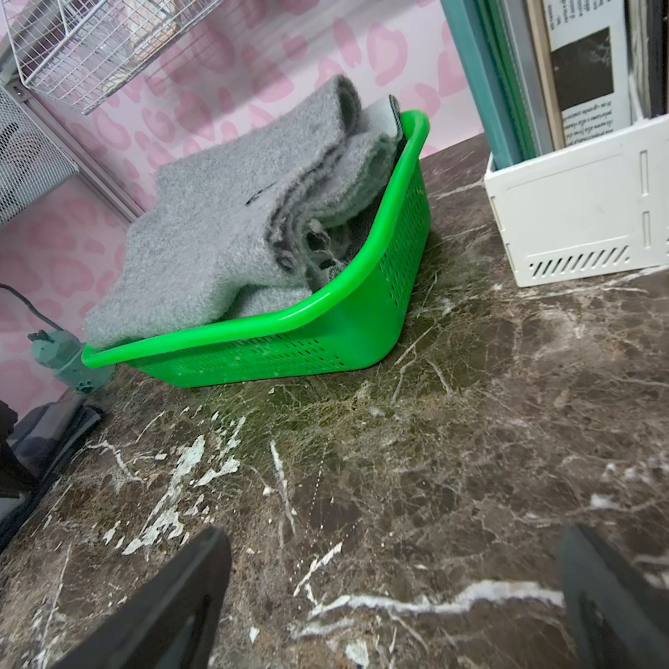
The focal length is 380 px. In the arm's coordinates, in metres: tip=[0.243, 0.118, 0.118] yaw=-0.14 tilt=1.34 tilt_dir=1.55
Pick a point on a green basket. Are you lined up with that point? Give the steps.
Green basket: at (339, 330)
Going straight down, the gripper lands at: (511, 649)
Offset right in the image: about -0.065 m
Offset up in the image: about 0.160 m
Image right, in the arm's axes = (cos(yaw), sin(yaw)) = (cos(-0.14), sin(-0.14)) = (0.990, -0.140)
Image up, in the arm's axes = (-sin(yaw), cos(yaw)) = (0.140, 0.990)
Move = offset right * image right + offset up * image up = -0.065 * (0.990, -0.140) + 0.160 * (0.140, 0.990) = (-0.042, 0.168) m
New position = tip + move = (0.243, 0.118) + (-0.042, 0.168) = (0.201, 0.286) m
Distance to move = sqrt((-0.042)^2 + 0.168^2) = 0.173 m
Lined up (within 0.02 m)? 0.173 >= 0.02, so no
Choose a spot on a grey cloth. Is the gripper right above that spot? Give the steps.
Grey cloth: at (223, 184)
Going straight down, the gripper lands at: (511, 649)
Offset right in the image: about -0.174 m
Offset up in the image: about 0.343 m
Image right, in the arm's axes = (cos(yaw), sin(yaw)) = (cos(-0.14), sin(-0.14)) = (0.990, -0.140)
Image up, in the arm's axes = (-sin(yaw), cos(yaw)) = (0.140, 0.990)
Move = offset right * image right + offset up * image up = -0.174 * (0.990, -0.140) + 0.343 * (0.140, 0.990) = (-0.124, 0.364) m
New position = tip + move = (0.243, 0.118) + (-0.124, 0.364) = (0.119, 0.482) m
Distance to move = sqrt((-0.124)^2 + 0.364^2) = 0.385 m
Lined up (within 0.02 m)? 0.385 >= 0.02, so no
